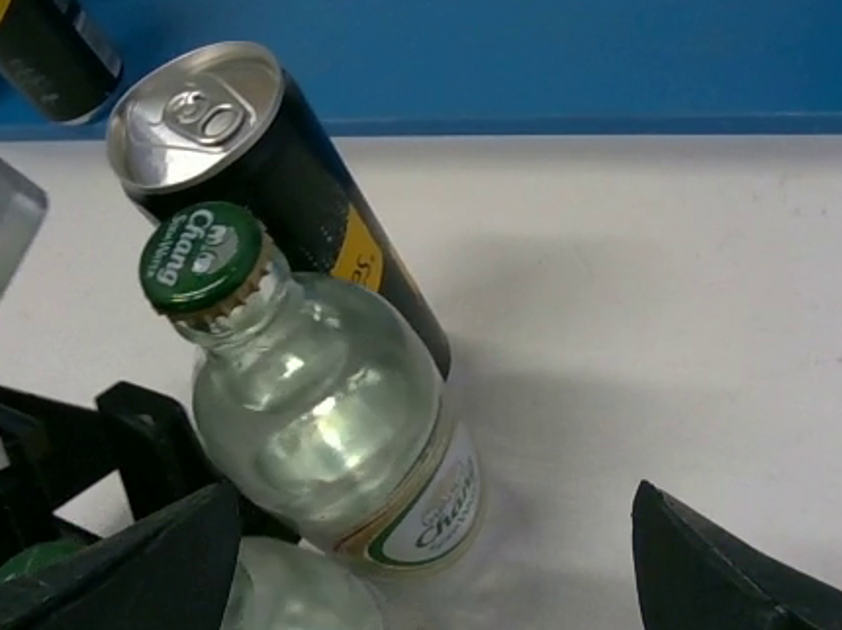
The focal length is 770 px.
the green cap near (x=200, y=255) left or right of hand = left
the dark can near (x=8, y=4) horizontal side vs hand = left
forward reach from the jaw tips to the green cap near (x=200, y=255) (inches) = 2.2
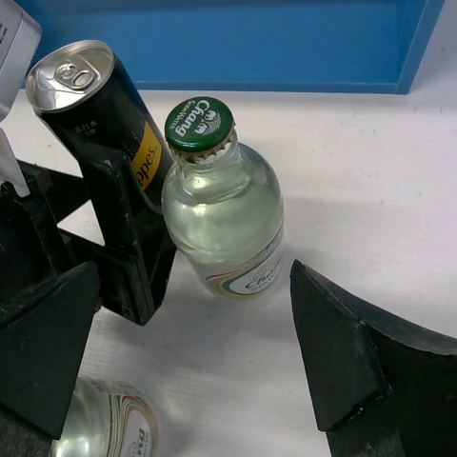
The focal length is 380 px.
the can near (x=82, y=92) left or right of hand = left
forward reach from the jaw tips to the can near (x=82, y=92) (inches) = 3.7
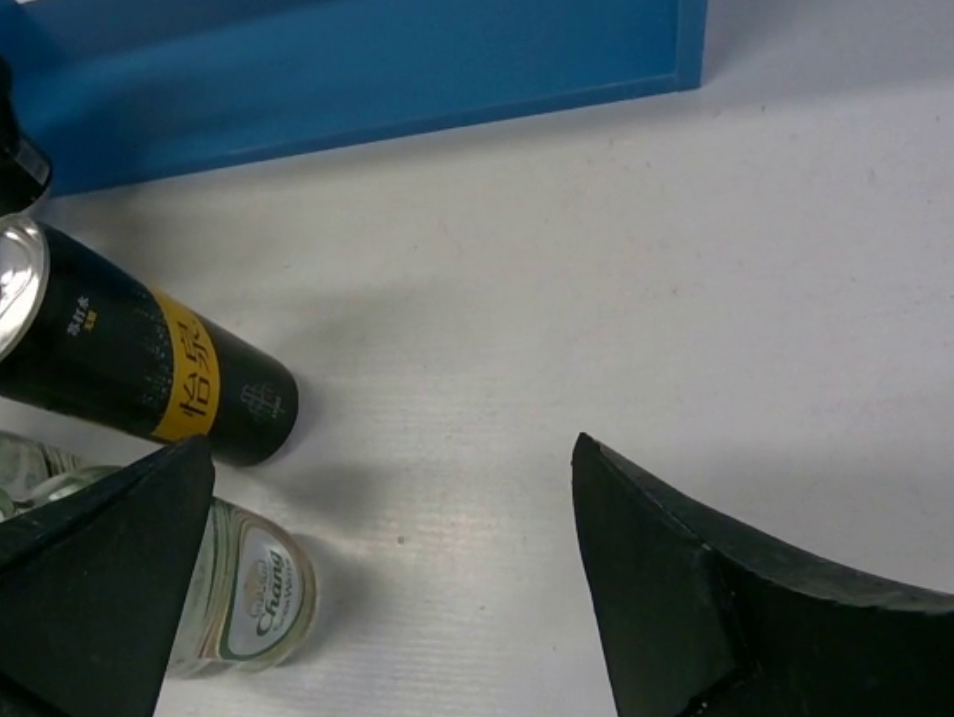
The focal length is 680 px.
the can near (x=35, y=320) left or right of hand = left
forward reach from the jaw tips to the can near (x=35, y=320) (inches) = 2.3
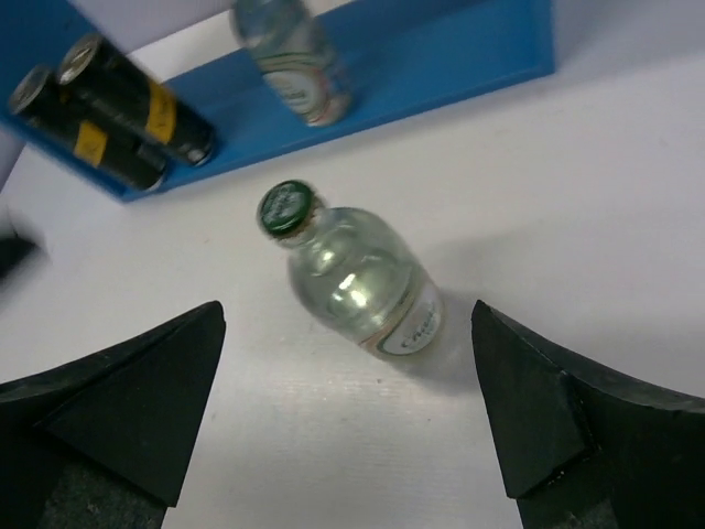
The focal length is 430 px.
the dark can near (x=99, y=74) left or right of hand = left
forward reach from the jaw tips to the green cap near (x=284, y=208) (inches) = 2.0
